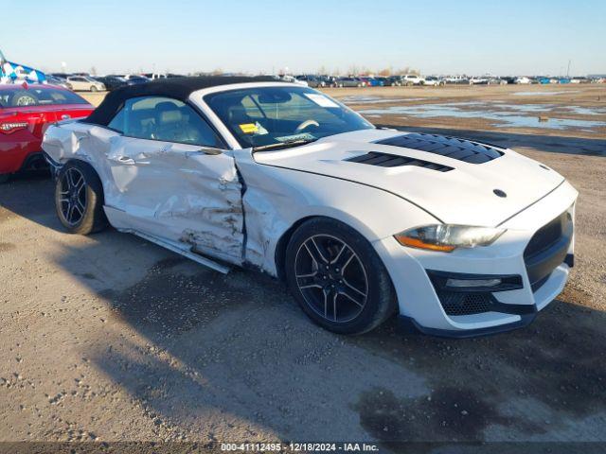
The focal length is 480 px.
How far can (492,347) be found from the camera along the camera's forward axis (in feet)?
9.53

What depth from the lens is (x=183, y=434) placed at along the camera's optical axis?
7.46ft

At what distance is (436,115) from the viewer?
1888cm

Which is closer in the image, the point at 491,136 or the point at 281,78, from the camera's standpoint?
the point at 281,78

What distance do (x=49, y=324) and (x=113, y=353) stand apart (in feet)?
2.19

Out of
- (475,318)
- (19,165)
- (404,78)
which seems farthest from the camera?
(404,78)

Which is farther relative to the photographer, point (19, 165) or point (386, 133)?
point (19, 165)

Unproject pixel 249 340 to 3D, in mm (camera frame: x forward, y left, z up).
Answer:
(3016, 333, -710)

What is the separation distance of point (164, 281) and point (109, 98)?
209 centimetres

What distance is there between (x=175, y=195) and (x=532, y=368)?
9.11ft

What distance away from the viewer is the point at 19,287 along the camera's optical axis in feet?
12.6

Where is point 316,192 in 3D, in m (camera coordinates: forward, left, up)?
(2.89, -0.08, 0.21)

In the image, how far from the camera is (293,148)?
344 centimetres

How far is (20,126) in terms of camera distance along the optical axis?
6.19 m

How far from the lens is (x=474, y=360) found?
2783 millimetres

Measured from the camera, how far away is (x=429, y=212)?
2.58 m

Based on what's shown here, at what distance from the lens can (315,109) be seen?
4.27 meters

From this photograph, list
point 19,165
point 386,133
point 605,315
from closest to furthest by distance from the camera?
1. point 605,315
2. point 386,133
3. point 19,165

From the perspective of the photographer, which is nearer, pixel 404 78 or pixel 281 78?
pixel 281 78

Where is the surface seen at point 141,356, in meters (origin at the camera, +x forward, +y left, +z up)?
(2.88, 0.96, -0.77)

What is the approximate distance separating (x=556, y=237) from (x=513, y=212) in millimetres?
527

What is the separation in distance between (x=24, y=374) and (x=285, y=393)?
4.91 ft

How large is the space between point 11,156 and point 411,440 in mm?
6107
